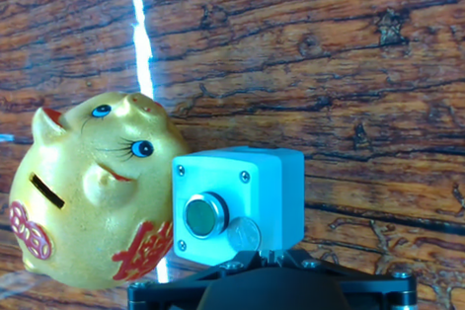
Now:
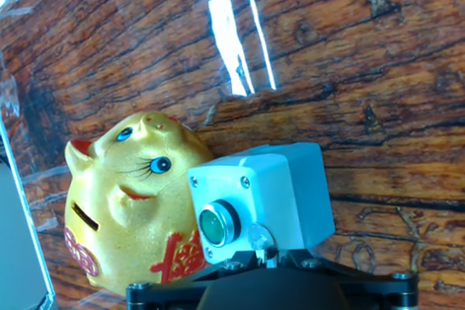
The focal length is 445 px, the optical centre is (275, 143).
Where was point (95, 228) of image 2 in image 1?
[59, 206]
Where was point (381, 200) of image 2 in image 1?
[356, 213]
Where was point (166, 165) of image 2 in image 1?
[148, 150]
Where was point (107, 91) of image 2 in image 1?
[56, 64]
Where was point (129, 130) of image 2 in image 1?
[107, 108]
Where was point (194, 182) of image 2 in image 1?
[180, 170]
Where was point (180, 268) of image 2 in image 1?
[140, 259]
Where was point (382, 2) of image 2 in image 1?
[392, 33]
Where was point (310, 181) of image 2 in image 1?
[293, 186]
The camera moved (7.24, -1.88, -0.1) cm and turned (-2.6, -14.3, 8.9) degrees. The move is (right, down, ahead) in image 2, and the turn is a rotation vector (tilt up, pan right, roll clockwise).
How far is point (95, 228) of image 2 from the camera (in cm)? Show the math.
Match in image 1: (59, 206)
Lens distortion: small
Corrected for the turn = (59, 206) rotated by (2.6, 14.3, -8.9) degrees = (194, 203)
Shift in x = 194 - 95 = 99 px
Pixels from centre = 194 - 275 = -81 px
Depth = (focal length * move right - pixels from centre * move ahead) / shift = (445 * 7.24 - (-81) * (-0.1)) / 99 = (3221.8 - 8.1) / 99 = 3213.7 / 99 = 32.5 cm
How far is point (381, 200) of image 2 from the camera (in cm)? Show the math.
Match in image 1: (356, 213)
Lens distortion: small
Corrected for the turn = (356, 213) rotated by (2.6, 14.3, -8.9) degrees = (487, 174)
Shift in x = 487 - 381 = 106 px
Pixels from centre = 487 - 275 = 212 px
Depth = (focal length * move right - pixels from centre * move ahead) / shift = (445 * 7.24 - 212 * (-0.1)) / 106 = (3221.8 - (-21.2)) / 106 = 3243 / 106 = 30.6 cm
